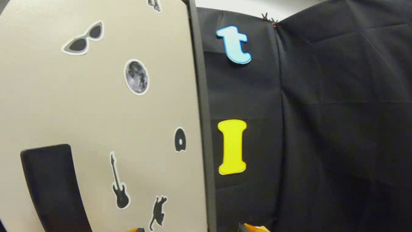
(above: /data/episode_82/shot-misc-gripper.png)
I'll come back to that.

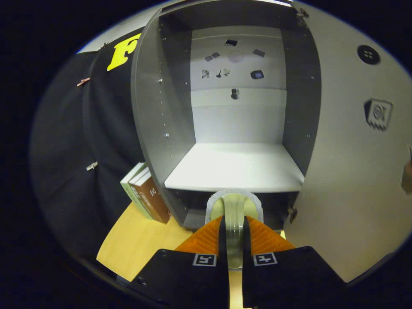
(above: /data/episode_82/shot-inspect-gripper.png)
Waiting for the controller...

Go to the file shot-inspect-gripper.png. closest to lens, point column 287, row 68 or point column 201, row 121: Point column 287, row 68
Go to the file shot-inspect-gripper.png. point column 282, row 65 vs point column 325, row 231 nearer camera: Point column 325, row 231
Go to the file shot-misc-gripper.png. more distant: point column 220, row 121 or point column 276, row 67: Point column 276, row 67
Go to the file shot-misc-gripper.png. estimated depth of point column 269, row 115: 1.2 m
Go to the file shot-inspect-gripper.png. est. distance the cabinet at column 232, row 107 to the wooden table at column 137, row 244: 0.7 m
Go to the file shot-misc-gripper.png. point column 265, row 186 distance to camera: 1.2 m
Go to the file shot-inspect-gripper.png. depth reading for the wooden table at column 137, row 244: 0.4 m
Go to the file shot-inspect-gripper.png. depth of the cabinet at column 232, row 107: 0.5 m
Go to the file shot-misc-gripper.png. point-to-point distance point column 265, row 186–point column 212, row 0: 1.5 m
